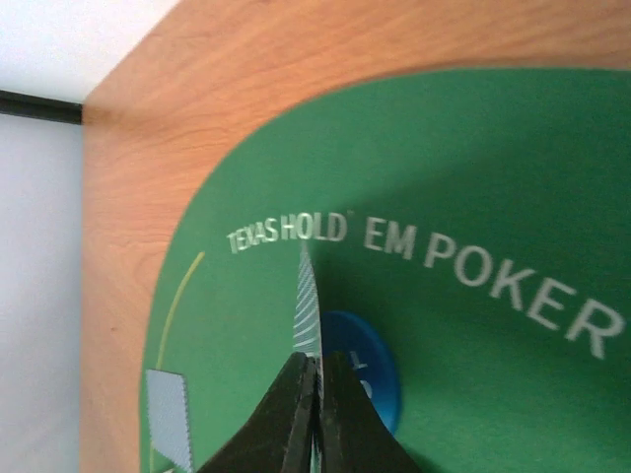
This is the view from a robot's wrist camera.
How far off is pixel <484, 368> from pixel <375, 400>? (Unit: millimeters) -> ~37 millimetres
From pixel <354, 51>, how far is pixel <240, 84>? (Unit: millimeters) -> ~85 millimetres
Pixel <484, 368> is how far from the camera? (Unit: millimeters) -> ~98 millimetres
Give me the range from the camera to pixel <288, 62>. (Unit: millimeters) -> ~167 millimetres
